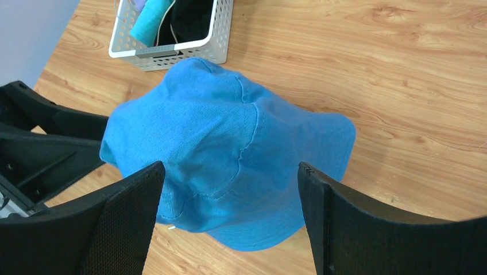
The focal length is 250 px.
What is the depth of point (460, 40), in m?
0.336
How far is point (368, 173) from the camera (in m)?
0.334
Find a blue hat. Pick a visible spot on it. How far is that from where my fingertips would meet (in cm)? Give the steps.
Where the fingertips would meet: pixel (231, 168), depth: about 14.9 cm
Blue hat: pixel (230, 137), depth: about 16.2 cm
Ahead = object depth - fingertip depth = 16.2 - 14.9 = 1.3 cm
Right of the fingertips: about -0.1 cm
Down from the fingertips: about -1.8 cm
Total distance = sqrt(ahead^2 + right^2 + down^2) = sqrt(1.3^2 + (-0.1)^2 + (-1.8)^2) = 2.2 cm
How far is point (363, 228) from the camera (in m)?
0.071
